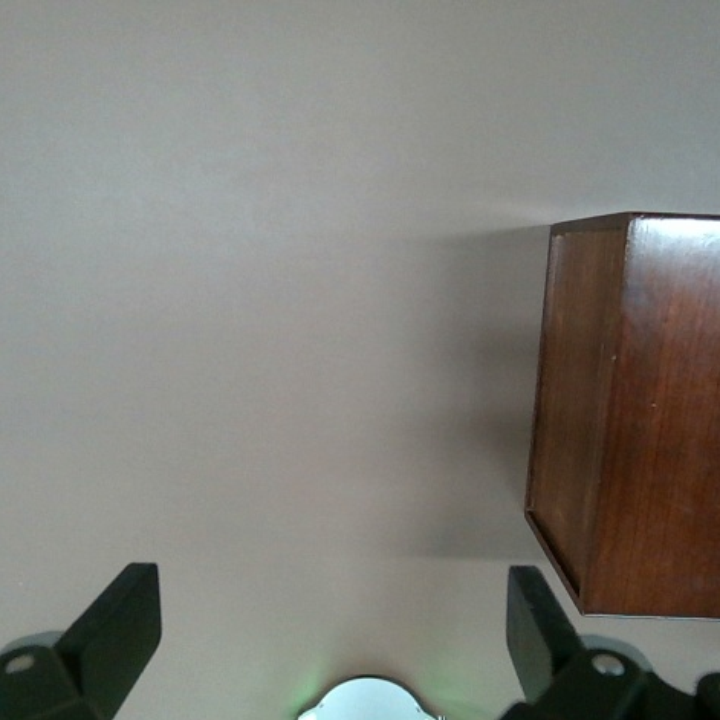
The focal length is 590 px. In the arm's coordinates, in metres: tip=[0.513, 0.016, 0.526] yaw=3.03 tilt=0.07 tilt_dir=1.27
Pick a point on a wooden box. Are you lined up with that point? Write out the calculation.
Wooden box: pixel (693, 470)
Spot straight below the gripper: (367, 355)
Gap right in the image: about 0.273 m
Gap up in the image: about -0.072 m
Image right, in the arm's axes = (cos(yaw), sin(yaw)) = (cos(3.03), sin(3.03)) = (-0.994, 0.111)
Image up, in the arm's axes = (-sin(yaw), cos(yaw)) = (-0.111, -0.994)
Move = gap right * image right + gap up * image up = 0.273 * (-0.994, 0.111) + (-0.072) * (-0.111, -0.994) = (-0.263, 0.102) m
Target = tip + move = (0.513, 0.016) + (-0.263, 0.102) = (0.250, 0.118) m
Length of the move = sqrt((-0.263)^2 + 0.102^2) = 0.282 m
Lined up (within 0.02 m)? 0.282 >= 0.02, so no
